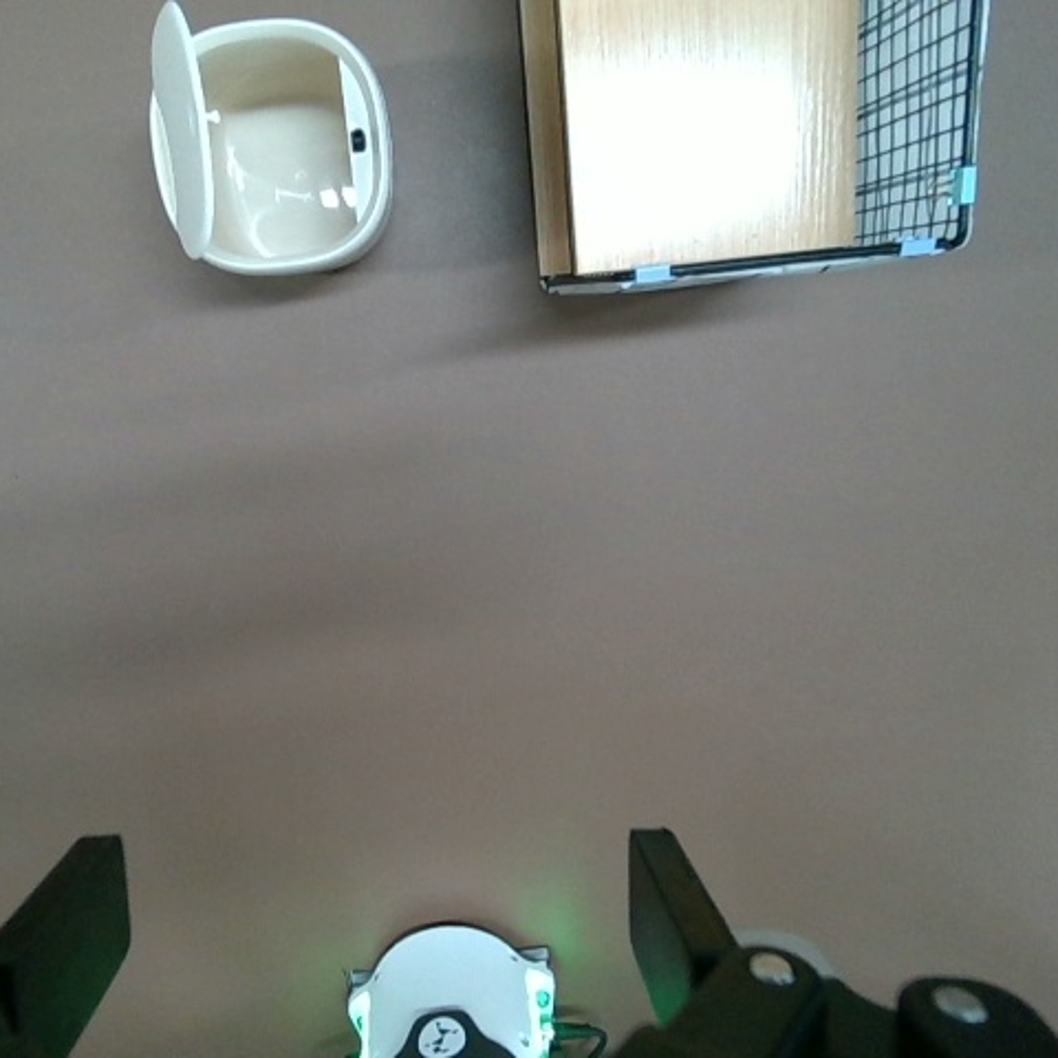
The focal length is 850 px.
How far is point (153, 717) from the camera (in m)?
0.702
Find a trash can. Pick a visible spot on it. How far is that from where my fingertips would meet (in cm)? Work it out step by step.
Where the fingertips would meet: at (386, 822), depth ~ 15.5 cm
Trash can: at (274, 150), depth ~ 59.0 cm
Ahead = object depth - fingertip depth = 59.0 - 15.5 = 43.5 cm
Right of the fingertips ~ -10.6 cm
Down from the fingertips ~ -31.9 cm
Straight-line distance = sqrt(ahead**2 + right**2 + down**2) = sqrt(43.5**2 + (-10.6)**2 + (-31.9)**2) = 55.0 cm
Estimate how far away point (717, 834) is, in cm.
73.9
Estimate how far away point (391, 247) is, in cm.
61.3
